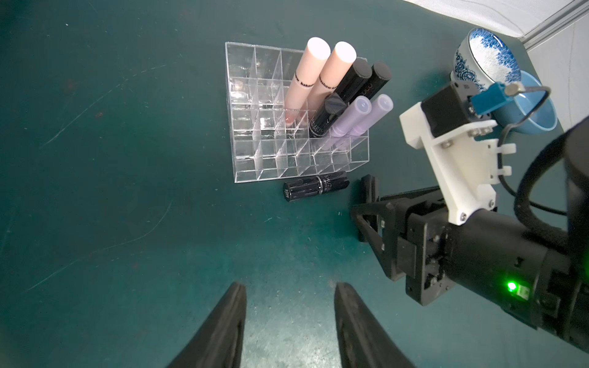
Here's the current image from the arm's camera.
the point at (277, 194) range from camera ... 8.8 inches
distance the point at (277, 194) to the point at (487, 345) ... 12.3 inches
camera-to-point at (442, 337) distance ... 9.4 inches
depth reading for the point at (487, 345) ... 10.0 inches
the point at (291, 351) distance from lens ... 7.5 inches
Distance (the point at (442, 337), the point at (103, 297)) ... 13.4 inches
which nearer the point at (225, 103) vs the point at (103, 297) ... the point at (103, 297)
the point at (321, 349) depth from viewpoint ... 7.8 inches
